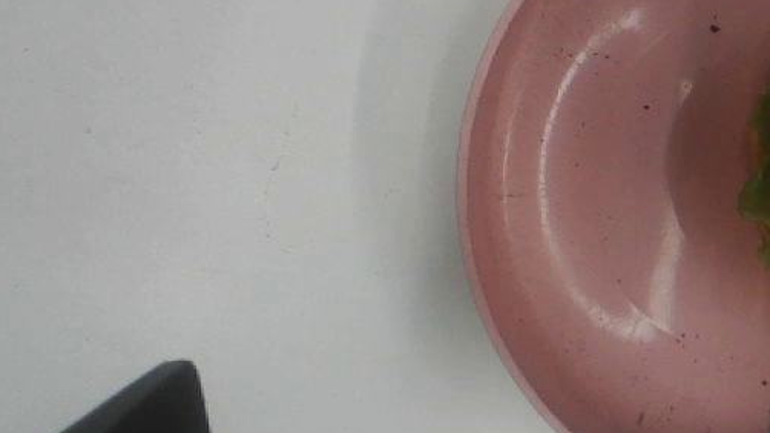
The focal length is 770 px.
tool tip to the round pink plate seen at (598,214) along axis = 11.1 cm.
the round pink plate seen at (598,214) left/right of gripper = Right.
